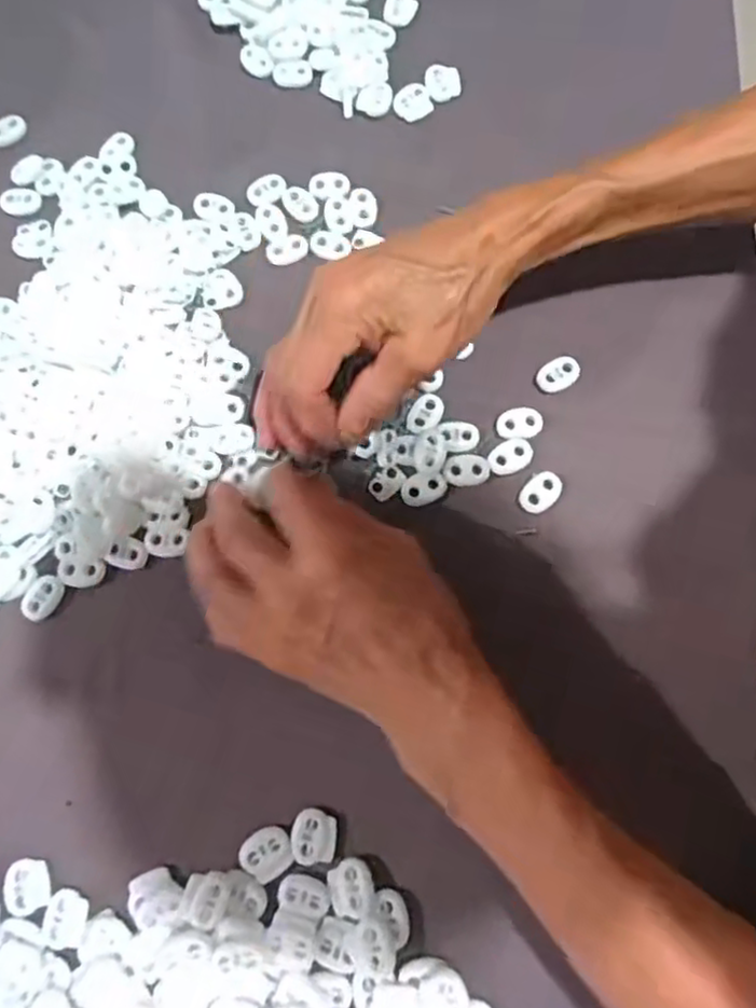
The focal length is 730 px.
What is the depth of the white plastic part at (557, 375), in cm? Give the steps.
Edges: (536, 386), (579, 364)
True size ≈ 2.4 cm
Size in pixels = √((579 − 536)² + (386 − 364)²) = 48 px
Depth = focal length × true size / size in pixels = 730 × 2.4 / 48 = 36.5 cm
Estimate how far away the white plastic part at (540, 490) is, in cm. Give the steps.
Edges: (556, 474), (525, 511)
True size ≈ 2.3 cm
Size in pixels = √((556 − 525)² + (511 − 474)²) = 48 px
Depth = focal length × true size / size in pixels = 730 × 2.3 / 48 = 35.0 cm
